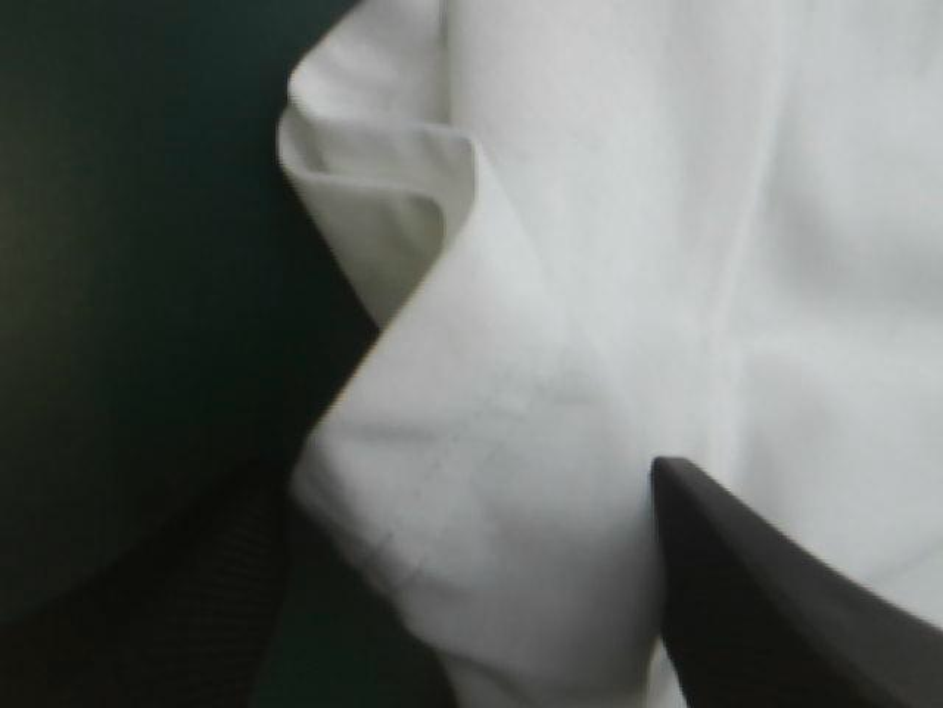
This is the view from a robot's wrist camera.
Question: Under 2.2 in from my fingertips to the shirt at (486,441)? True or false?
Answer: True.

